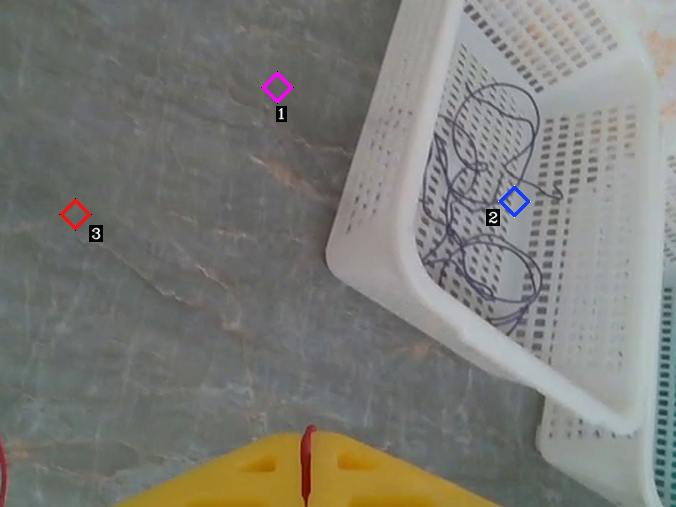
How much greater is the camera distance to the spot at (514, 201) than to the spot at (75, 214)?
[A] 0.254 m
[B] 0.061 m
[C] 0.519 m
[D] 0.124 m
[A] 0.254 m
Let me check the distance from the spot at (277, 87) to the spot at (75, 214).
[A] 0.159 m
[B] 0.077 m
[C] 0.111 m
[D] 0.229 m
[A] 0.159 m
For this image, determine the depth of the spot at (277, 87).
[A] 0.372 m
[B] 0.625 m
[A] 0.372 m
